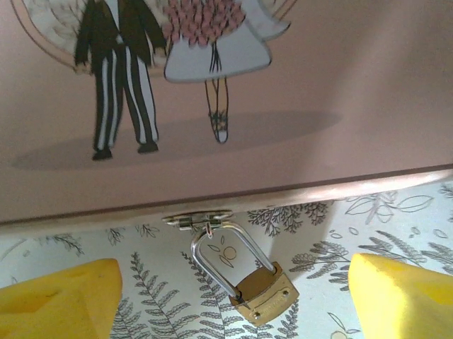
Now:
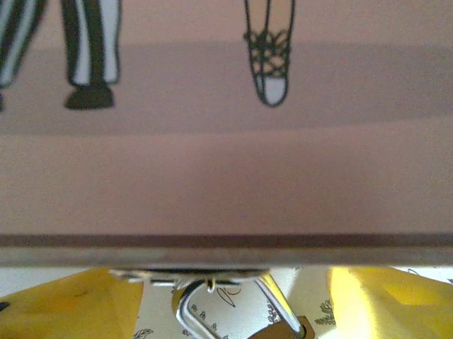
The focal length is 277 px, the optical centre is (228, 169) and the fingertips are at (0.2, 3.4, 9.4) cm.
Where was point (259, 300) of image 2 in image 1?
[249, 260]
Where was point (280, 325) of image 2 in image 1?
[261, 269]
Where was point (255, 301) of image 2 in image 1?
[247, 262]
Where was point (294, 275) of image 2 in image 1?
[272, 241]
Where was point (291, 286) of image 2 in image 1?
[270, 249]
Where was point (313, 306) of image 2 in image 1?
[285, 259]
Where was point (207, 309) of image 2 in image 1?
[214, 263]
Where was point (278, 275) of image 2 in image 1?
[261, 242]
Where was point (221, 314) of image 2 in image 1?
[225, 273]
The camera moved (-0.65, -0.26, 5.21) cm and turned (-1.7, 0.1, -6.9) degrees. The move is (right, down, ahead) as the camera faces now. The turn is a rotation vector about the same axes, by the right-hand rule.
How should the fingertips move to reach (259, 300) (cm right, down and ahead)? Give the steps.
Same point in image 1: (249, 260)
Lens distortion: small
Corrected for the turn = (249, 260) rotated by (1.7, -0.1, 6.9) degrees = (238, 253)
Shift in y = 253 - 300 = -47 px
Pixels from centre = 253 - 169 = 84 px
Depth = (focal length * move down - pixels from centre * move ahead) / shift = (277 * (-0.26) - 84 * 5.21) / (-47) = (-72.02 - 437.64) / (-47) = -509.66 / (-47) = 10.8 cm
Right of the camera = (x - centre x) * depth / focal length = (259 - 228) * 10.8 / 277 = 1.2 cm
Down from the camera = (y - centre y) * depth / focal length = (300 - 169) * 10.8 / 277 = 5.1 cm
Offset = (right, down, depth) - fingertips = (1.2, 5.1, 10.8) - (0.2, 3.4, 9.4) = (1.0, 1.7, 1.4) cm
Between the fingers? no
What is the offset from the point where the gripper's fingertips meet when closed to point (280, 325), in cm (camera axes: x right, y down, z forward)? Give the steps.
Same point in image 1: (261, 269)
Lens distortion: small
Corrected for the turn = (261, 269) rotated by (1.7, -0.1, 6.9) degrees = (249, 263)
Shift in y = 263 - 325 = -62 px
Pixels from centre = 263 - 169 = 94 px
Depth = (focal length * move down - pixels from centre * move ahead) / shift = (277 * (-0.26) - 94 * 5.21) / (-62) = (-72.02 - 489.74) / (-62) = -561.76 / (-62) = 9.1 cm
Right of the camera = (x - centre x) * depth / focal length = (280 - 228) * 9.1 / 277 = 1.7 cm
Down from the camera = (y - centre y) * depth / focal length = (325 - 169) * 9.1 / 277 = 5.1 cm
Offset = (right, down, depth) - fingertips = (1.7, 5.1, 9.1) - (0.2, 3.4, 9.4) = (1.5, 1.7, -0.3) cm
Between the fingers? maybe
